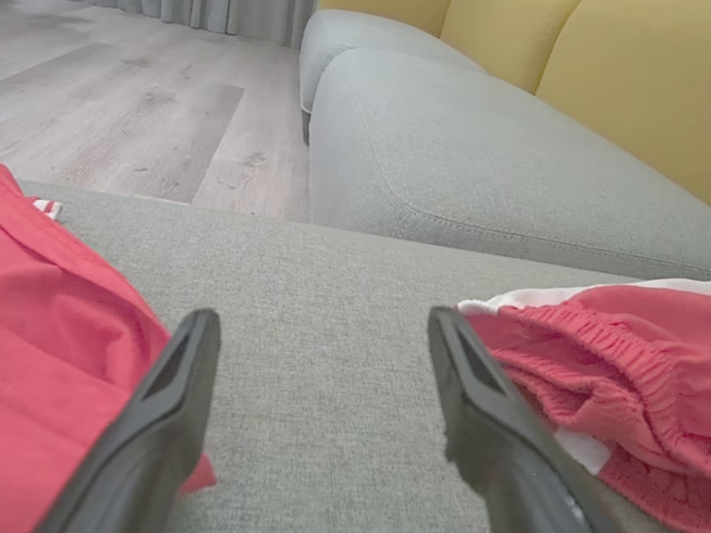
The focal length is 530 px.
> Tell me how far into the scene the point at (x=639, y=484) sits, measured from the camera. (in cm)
21.4 cm
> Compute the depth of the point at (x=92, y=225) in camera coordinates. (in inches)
12.0 in
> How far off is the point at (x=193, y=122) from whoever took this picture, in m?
1.665 m
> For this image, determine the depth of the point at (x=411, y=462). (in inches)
8.1 in
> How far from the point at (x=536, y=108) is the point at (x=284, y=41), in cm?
257.7 cm
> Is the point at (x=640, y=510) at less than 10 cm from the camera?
No
